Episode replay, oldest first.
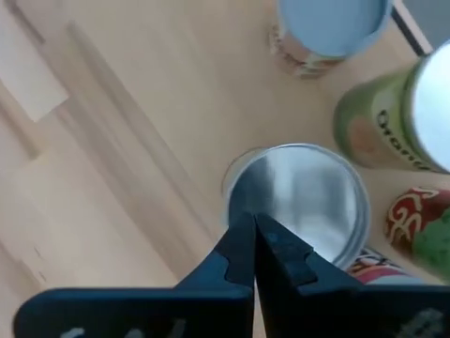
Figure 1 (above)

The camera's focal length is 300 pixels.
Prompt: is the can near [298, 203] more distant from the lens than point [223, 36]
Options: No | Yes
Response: No

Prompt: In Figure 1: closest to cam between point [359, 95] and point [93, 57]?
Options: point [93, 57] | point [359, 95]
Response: point [359, 95]

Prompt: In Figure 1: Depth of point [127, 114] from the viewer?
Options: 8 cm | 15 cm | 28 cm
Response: 28 cm

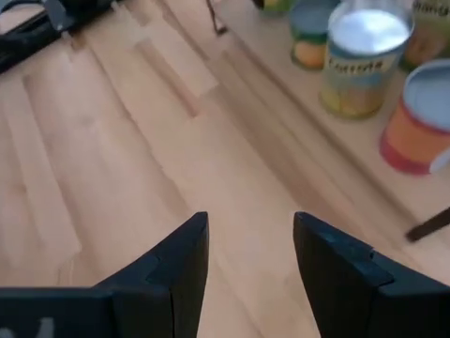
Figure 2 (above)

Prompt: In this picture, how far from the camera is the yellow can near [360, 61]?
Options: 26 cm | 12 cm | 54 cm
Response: 26 cm

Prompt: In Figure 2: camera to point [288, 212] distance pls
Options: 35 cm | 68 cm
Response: 35 cm

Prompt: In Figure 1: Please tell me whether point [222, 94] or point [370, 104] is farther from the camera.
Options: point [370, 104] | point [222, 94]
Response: point [222, 94]

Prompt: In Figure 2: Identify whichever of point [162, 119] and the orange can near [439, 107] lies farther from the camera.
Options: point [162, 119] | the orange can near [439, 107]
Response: point [162, 119]

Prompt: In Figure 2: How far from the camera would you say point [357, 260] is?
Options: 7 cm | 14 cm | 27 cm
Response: 7 cm

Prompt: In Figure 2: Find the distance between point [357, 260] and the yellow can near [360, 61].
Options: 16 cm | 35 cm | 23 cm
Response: 23 cm

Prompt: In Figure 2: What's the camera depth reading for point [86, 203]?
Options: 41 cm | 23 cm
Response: 41 cm

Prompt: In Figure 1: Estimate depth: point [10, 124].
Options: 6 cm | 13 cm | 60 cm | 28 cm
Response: 28 cm

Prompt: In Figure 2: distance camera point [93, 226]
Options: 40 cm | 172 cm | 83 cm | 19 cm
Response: 40 cm

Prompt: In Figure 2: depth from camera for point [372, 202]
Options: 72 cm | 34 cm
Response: 34 cm

